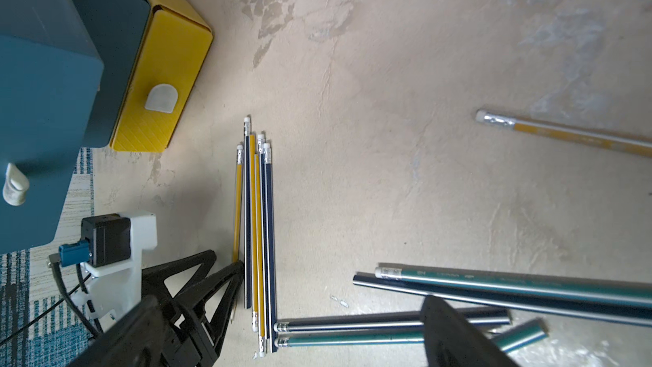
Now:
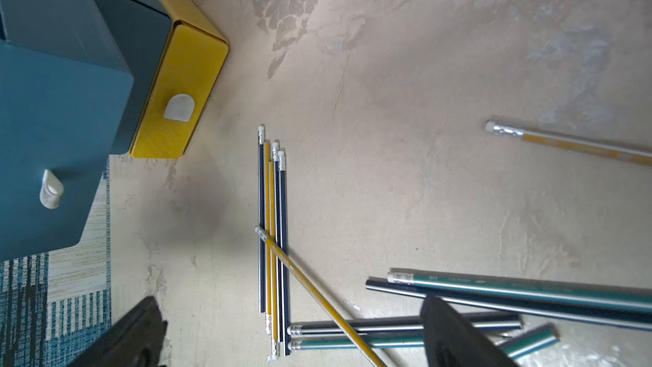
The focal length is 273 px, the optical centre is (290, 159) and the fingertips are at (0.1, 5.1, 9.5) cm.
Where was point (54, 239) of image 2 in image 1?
[21, 238]
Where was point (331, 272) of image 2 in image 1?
[318, 267]
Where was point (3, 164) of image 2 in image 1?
out of view
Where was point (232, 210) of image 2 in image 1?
[217, 204]
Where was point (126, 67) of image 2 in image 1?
[95, 52]
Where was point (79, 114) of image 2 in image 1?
[43, 103]
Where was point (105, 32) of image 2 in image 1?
[73, 14]
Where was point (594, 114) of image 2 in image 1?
[587, 102]
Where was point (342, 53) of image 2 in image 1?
[329, 40]
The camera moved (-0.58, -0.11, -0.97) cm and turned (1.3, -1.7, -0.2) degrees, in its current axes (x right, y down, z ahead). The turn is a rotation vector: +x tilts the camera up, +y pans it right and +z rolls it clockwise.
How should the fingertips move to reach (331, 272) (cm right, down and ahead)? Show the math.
Same point in image 1: (318, 267)
Lens distortion: small
Corrected for the turn = (318, 267) rotated by (-1.3, 1.7, 0.2) degrees = (326, 275)
Disparity in x = 326 - 331 = -5 px, too small to triangulate
Estimated depth: about 24.5 cm
Right of the camera: about 3.7 cm
Down from the camera: about 9.5 cm
Offset = (right, down, depth) - fingertips = (3.7, 9.5, 24.5) - (0.1, 5.1, 9.5) = (3.6, 4.4, 15.0) cm
Between the fingers? no
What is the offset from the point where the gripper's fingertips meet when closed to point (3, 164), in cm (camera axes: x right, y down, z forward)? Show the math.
Same point in image 1: out of view, so can't triangulate
Estimated depth: about 17.5 cm
Right of the camera = (x - centre x) * depth / focal length = (3 - 290) * 17.5 / 273 = -18.4 cm
Down from the camera = (y - centre y) * depth / focal length = (164 - 159) * 17.5 / 273 = 0.3 cm
Offset = (right, down, depth) - fingertips = (-18.4, 0.3, 17.5) - (0.1, 5.1, 9.5) = (-18.5, -4.8, 8.0) cm
Between the fingers? no
